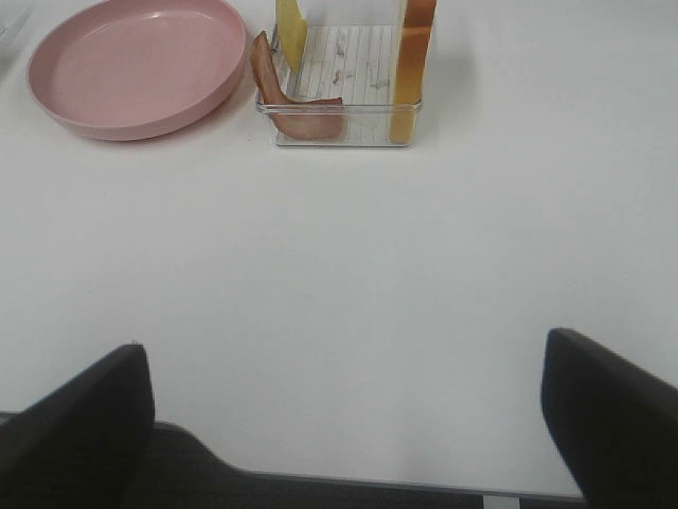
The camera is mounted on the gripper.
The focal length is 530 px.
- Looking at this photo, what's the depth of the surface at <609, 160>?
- 16.5 inches.
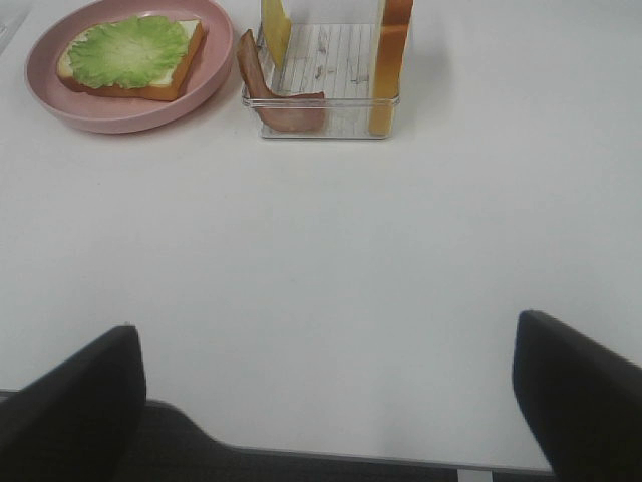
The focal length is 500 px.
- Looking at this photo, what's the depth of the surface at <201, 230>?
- 15.8 inches.
